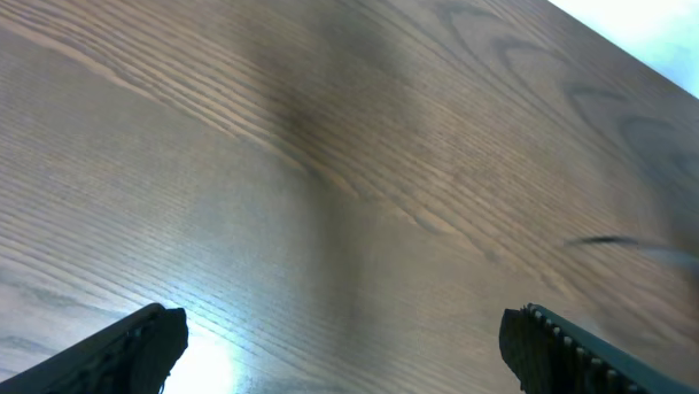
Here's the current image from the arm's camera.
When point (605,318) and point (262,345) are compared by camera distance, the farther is point (605,318).
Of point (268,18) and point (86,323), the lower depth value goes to point (86,323).
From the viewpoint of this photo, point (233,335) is 35 cm away.
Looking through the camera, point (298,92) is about 39 cm away.
